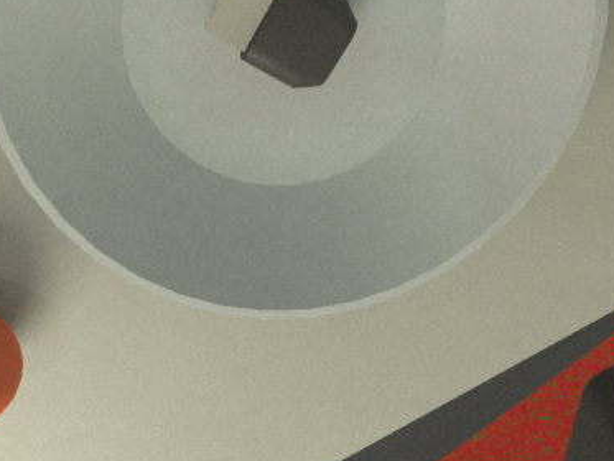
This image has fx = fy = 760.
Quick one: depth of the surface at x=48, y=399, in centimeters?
26.0 centimeters.
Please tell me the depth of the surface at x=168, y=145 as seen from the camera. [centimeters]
21.8 centimeters.
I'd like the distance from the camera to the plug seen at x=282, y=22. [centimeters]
19.3 centimeters.
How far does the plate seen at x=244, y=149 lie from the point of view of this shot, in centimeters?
22.1 centimeters.
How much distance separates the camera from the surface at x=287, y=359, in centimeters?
26.3 centimeters.
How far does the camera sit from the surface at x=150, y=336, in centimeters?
25.3 centimeters.
